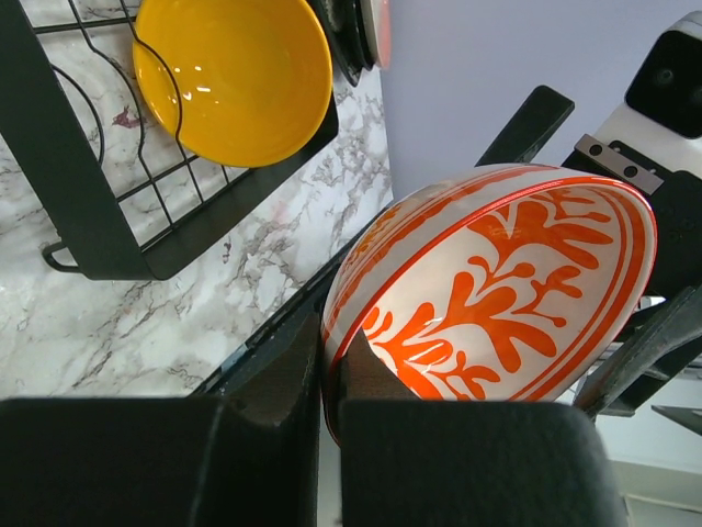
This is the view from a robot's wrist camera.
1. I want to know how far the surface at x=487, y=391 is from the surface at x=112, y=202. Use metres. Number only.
0.181
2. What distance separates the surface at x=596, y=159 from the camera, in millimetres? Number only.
217
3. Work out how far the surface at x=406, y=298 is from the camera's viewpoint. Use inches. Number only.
6.6
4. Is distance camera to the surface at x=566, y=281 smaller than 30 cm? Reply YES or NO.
YES
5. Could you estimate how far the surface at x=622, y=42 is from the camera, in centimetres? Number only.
64.9
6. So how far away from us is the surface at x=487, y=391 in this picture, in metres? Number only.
0.175
